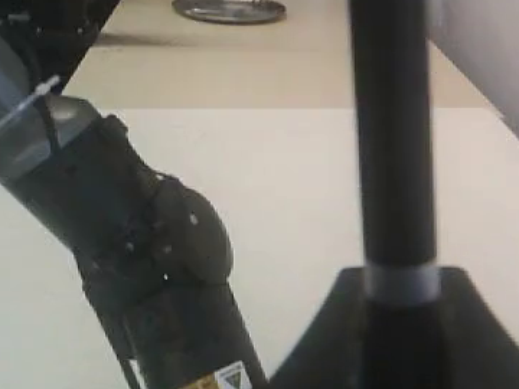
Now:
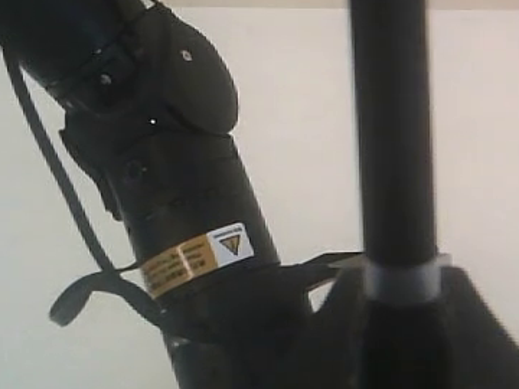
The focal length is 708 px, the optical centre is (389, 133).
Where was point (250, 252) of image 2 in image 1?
[249, 387]
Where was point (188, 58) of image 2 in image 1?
[195, 221]
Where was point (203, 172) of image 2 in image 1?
[209, 319]
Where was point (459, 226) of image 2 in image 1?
hidden
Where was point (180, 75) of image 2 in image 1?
[190, 238]
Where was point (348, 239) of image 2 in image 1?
hidden
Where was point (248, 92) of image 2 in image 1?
hidden
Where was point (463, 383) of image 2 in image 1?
on the gripper
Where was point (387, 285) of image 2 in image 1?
on the gripper
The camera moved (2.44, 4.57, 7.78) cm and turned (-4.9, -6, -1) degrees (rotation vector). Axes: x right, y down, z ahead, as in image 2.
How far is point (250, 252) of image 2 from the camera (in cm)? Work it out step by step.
Same point in image 1: (249, 387)
Lens distortion: small
With the camera's turn undone = (249, 387) rotated by (4.9, 6, 1) degrees = (324, 316)
Disparity in x = 324 - 250 = 74 px
Pixels from centre = 324 - 389 = -65 px
Depth = (focal length * move right - pixels from centre * move ahead) / disparity = (708 * 2.44 - (-65) * 7.78) / 74 = (1727.52 - (-505.7)) / 74 = 2233.22 / 74 = 30.2 cm
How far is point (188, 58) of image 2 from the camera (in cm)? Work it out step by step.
Same point in image 1: (195, 221)
Lens distortion: small
With the camera's turn undone = (195, 221) rotated by (4.9, 6, 1) degrees = (273, 156)
Disparity in y = 156 - 58 = 98 px
Pixels from centre = 156 - 133 = 23 px
Depth = (focal length * move down - pixels from centre * move ahead) / disparity = (708 * 4.57 - 23 * 7.78) / 98 = (3235.56 - 178.94) / 98 = 3056.62 / 98 = 31.2 cm
